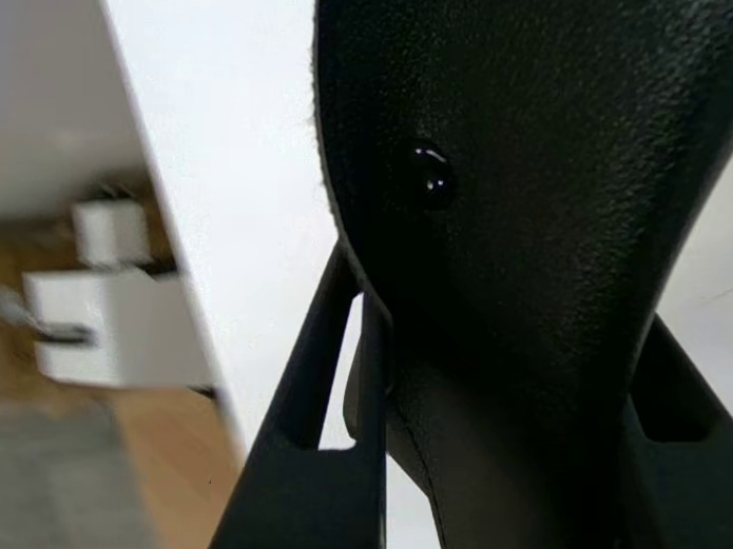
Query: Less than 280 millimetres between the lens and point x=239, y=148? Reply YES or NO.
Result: NO
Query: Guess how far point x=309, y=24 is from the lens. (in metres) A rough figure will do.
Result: ~0.33 metres
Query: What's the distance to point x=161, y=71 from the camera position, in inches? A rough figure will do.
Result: ~15 inches
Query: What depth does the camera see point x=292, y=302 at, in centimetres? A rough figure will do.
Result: ~36 centimetres
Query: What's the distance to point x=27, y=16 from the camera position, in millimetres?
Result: ~567 millimetres
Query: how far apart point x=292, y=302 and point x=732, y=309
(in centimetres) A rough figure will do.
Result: ~21 centimetres
